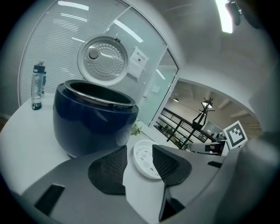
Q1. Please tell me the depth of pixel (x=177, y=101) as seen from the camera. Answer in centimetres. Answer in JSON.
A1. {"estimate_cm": 481.0}

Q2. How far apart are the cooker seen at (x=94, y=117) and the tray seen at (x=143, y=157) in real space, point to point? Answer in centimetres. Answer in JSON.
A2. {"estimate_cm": 29.3}

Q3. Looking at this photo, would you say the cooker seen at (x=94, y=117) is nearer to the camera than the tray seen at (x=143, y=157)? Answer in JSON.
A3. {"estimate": true}

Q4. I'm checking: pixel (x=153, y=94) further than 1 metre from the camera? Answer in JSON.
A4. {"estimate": true}

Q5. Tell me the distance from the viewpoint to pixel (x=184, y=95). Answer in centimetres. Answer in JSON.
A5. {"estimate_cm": 428.3}

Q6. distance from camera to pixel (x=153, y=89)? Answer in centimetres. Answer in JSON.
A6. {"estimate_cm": 219.0}

